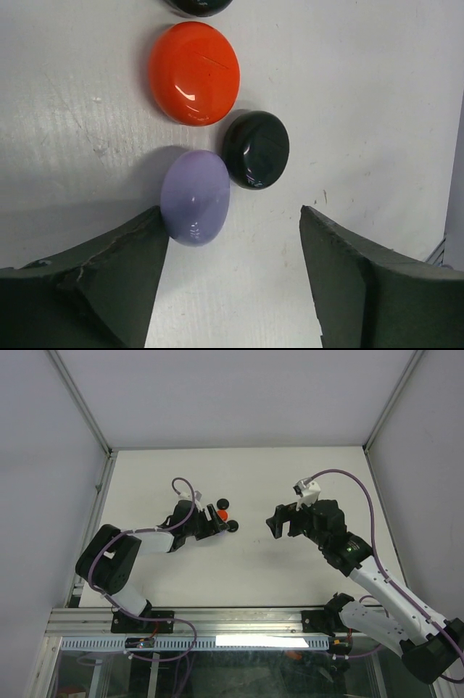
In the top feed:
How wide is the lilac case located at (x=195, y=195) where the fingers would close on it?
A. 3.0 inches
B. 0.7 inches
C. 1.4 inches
C
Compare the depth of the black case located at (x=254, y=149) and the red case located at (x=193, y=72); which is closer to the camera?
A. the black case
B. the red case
B
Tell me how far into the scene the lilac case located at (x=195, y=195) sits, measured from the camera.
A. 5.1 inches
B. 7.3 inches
A
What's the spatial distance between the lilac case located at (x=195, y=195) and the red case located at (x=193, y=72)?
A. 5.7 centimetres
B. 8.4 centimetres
A
